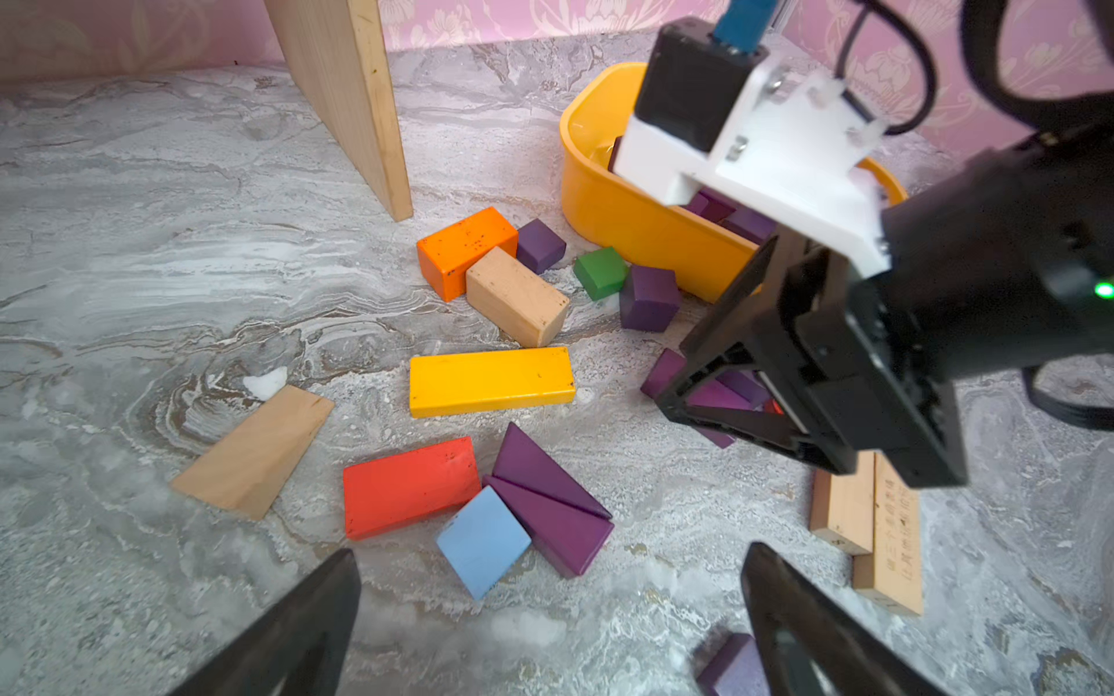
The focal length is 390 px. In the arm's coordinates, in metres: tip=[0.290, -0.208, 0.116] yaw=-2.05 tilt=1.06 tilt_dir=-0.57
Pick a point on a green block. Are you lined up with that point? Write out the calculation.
Green block: pixel (601, 267)
Going straight down, the gripper lands at: (514, 589)
Error right in the image ≈ 0.050 m
Error up in the image ≈ 0.181 m
Image right, in the arm's axes = (cos(yaw), sin(yaw)) = (cos(-2.05), sin(-2.05)) = (-0.461, -0.887)
Image up, in the arm's axes = (-sin(yaw), cos(yaw)) = (0.887, -0.461)
Move = error right × image right + error up × image up = 0.050 × (-0.461, -0.887) + 0.181 × (0.887, -0.461) = (0.137, -0.128) m
New position = tip + move = (0.290, -0.208) + (0.137, -0.128) = (0.427, -0.336) m
Distance to move = √(0.137² + (-0.128)²) = 0.187 m
Lined up (within 0.02 m)? 0.187 ≥ 0.02, so no
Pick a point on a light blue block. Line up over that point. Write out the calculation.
Light blue block: pixel (485, 540)
Going straight down, the gripper lands at: (514, 589)
Error right in the image ≈ -0.016 m
Error up in the image ≈ 0.015 m
Image right, in the arm's axes = (cos(yaw), sin(yaw)) = (cos(-2.05), sin(-2.05)) = (-0.461, -0.887)
Image up, in the arm's axes = (-sin(yaw), cos(yaw)) = (0.887, -0.461)
Move = error right × image right + error up × image up = -0.016 × (-0.461, -0.887) + 0.015 × (0.887, -0.461) = (0.021, 0.007) m
New position = tip + move = (0.290, -0.208) + (0.021, 0.007) = (0.311, -0.201) m
Distance to move = √(0.021² + 0.007²) = 0.022 m
Lined up already (within 0.02 m)? 0.022 ≥ 0.02, so no
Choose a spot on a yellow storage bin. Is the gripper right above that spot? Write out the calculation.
Yellow storage bin: pixel (663, 238)
Going straight down, the gripper lands at: (514, 589)
Error right in the image ≈ 0.083 m
Error up in the image ≈ 0.183 m
Image right, in the arm's axes = (cos(yaw), sin(yaw)) = (cos(-2.05), sin(-2.05)) = (-0.461, -0.887)
Image up, in the arm's axes = (-sin(yaw), cos(yaw)) = (0.887, -0.461)
Move = error right × image right + error up × image up = 0.083 × (-0.461, -0.887) + 0.183 × (0.887, -0.461) = (0.124, -0.158) m
New position = tip + move = (0.290, -0.208) + (0.124, -0.158) = (0.414, -0.366) m
Distance to move = √(0.124² + (-0.158)²) = 0.201 m
Lined up (within 0.02 m)? 0.201 ≥ 0.02, so no
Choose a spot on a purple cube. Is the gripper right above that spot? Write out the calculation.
Purple cube: pixel (651, 296)
Going straight down, the gripper lands at: (514, 589)
Error right in the image ≈ 0.076 m
Error up in the image ≈ 0.149 m
Image right, in the arm's axes = (cos(yaw), sin(yaw)) = (cos(-2.05), sin(-2.05)) = (-0.461, -0.887)
Image up, in the arm's axes = (-sin(yaw), cos(yaw)) = (0.887, -0.461)
Move = error right × image right + error up × image up = 0.076 × (-0.461, -0.887) + 0.149 × (0.887, -0.461) = (0.097, -0.136) m
New position = tip + move = (0.290, -0.208) + (0.097, -0.136) = (0.387, -0.344) m
Distance to move = √(0.097² + (-0.136)²) = 0.167 m
Lined up (within 0.02 m)? 0.167 ≥ 0.02, so no
